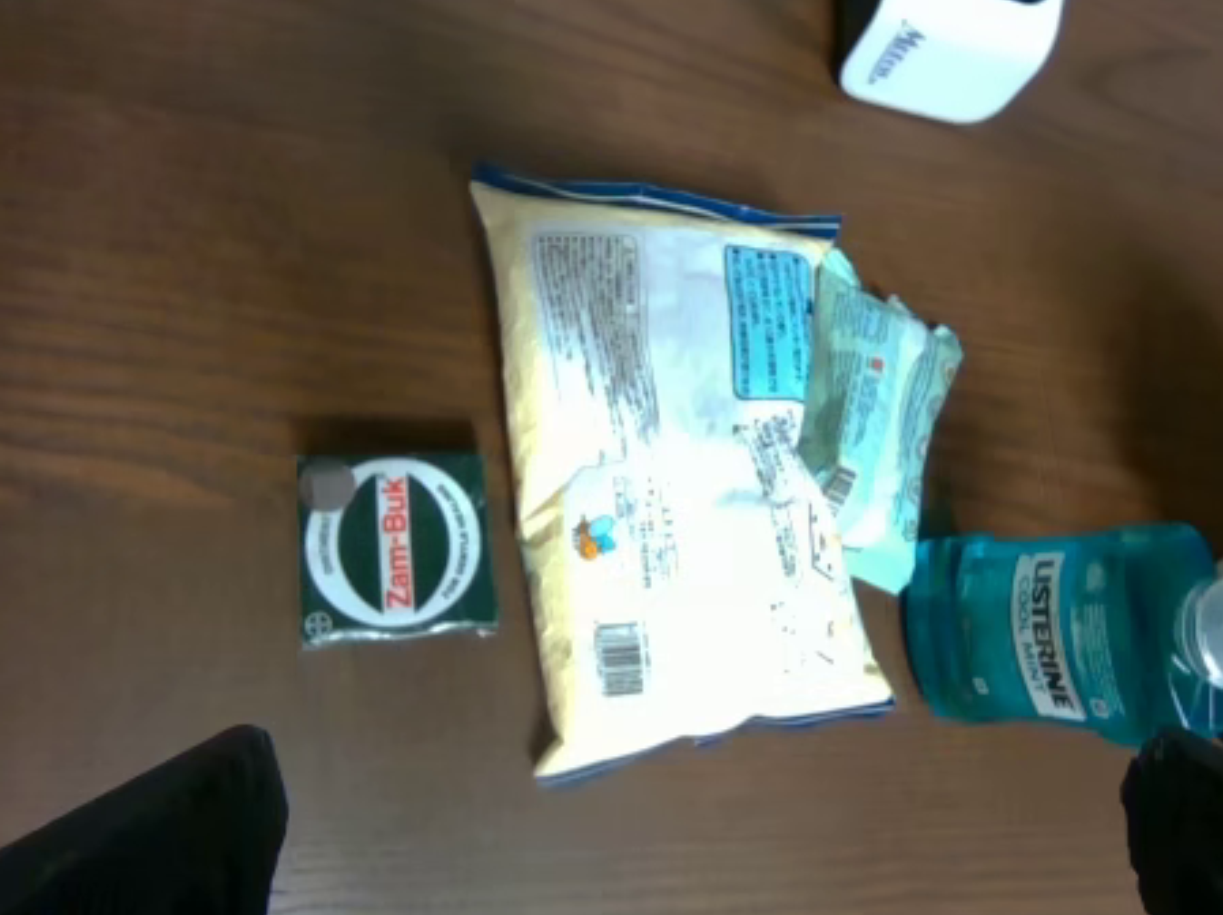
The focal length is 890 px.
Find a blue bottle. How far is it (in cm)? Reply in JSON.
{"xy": [1058, 630], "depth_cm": 29.7}
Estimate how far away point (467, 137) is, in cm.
34.9
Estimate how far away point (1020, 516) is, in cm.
41.2
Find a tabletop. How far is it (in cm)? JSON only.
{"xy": [145, 303], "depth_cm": 29.9}
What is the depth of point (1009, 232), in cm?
43.9
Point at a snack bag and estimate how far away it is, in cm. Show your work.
Position in the image: (663, 467)
Edge pixels: (653, 189), (714, 733)
Apparent size = √((714 − 653)² + (733 − 189)²) = 547 px
Actual size ≈ 19.3 cm
Depth = focal length × actual size / apparent size = 890 × 19.3 / 547 = 31.4 cm
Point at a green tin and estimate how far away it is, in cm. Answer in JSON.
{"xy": [393, 548], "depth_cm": 29.1}
